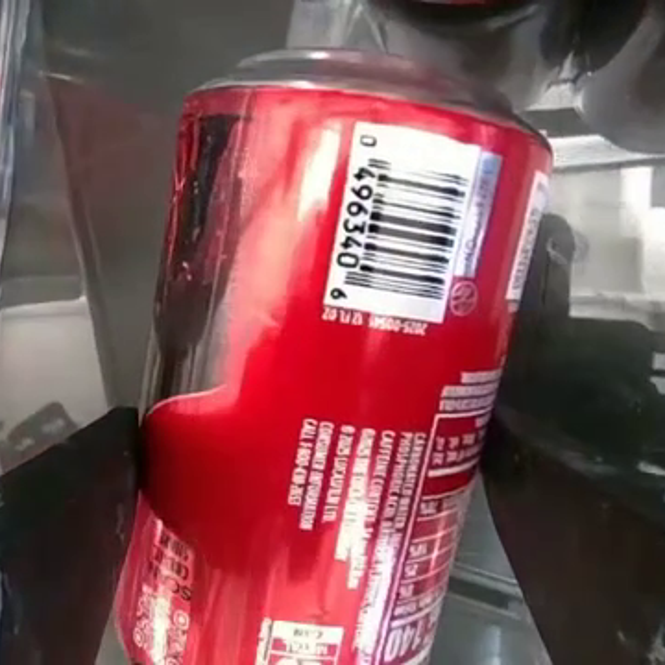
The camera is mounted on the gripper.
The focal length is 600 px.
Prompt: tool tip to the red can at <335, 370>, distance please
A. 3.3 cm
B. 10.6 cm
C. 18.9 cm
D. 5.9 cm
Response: A. 3.3 cm

